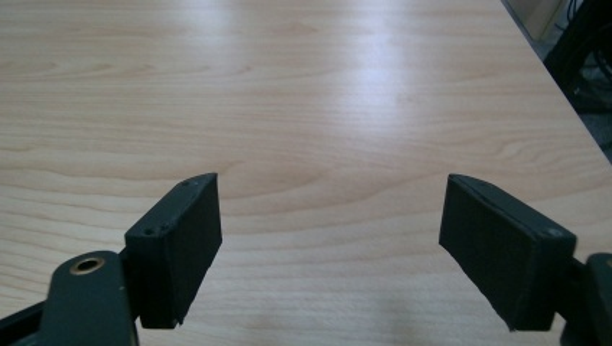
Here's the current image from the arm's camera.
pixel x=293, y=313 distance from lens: 13 cm
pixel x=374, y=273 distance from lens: 14 cm
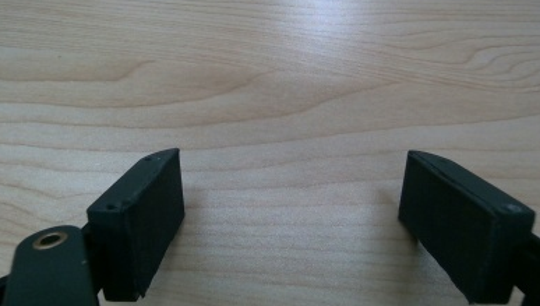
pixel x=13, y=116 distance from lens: 12 cm
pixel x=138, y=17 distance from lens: 15 cm
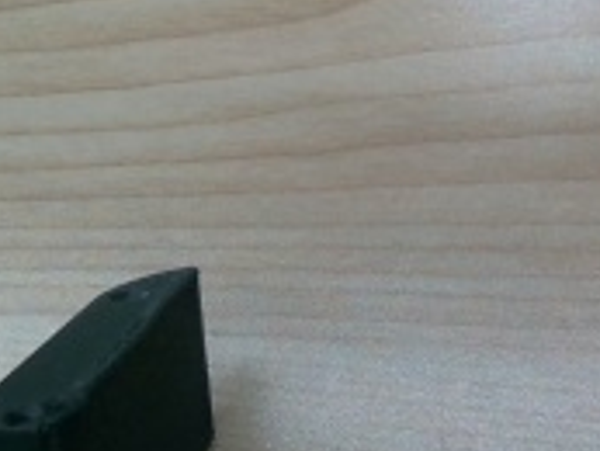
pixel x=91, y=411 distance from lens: 7 cm
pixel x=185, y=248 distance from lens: 12 cm
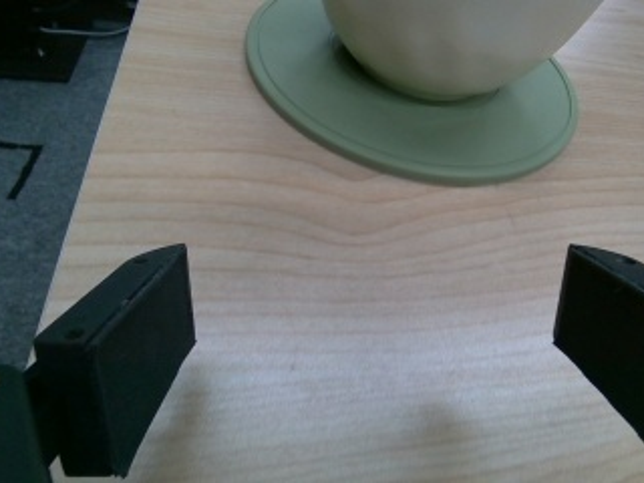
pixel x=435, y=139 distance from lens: 17 cm
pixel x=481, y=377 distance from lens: 12 cm
